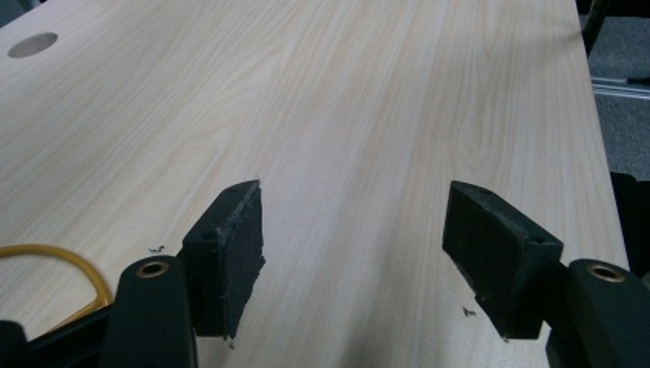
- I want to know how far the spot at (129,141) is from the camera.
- 23.8 cm
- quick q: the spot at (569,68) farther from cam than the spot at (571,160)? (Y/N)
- Y
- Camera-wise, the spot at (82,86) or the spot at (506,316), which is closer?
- The spot at (506,316)
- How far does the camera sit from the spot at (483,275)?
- 8.7 cm
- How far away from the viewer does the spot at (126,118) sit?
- 25.5 cm
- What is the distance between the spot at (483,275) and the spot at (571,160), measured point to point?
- 14.5 cm
